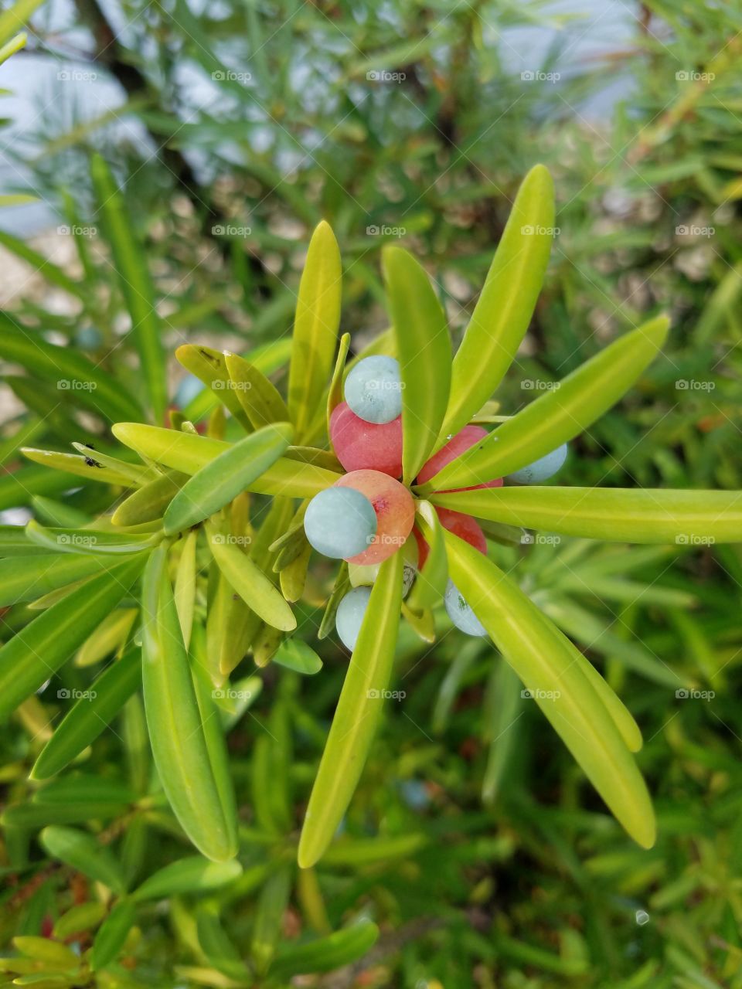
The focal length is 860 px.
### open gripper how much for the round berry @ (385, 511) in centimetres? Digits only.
1.1

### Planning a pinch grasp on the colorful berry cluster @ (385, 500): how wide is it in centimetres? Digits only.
4.1

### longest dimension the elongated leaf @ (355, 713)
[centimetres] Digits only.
4.3

